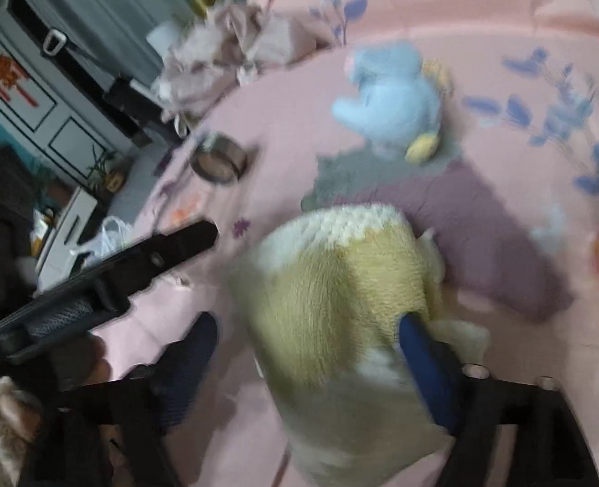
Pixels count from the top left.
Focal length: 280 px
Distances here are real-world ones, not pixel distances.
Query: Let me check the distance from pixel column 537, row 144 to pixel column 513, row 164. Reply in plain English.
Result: I get 38 mm.
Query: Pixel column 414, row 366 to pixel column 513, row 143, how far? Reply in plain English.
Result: About 207 mm, straight-line.
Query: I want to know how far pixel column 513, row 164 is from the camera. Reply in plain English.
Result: The depth is 165 mm.
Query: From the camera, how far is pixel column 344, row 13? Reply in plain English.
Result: 381 mm.
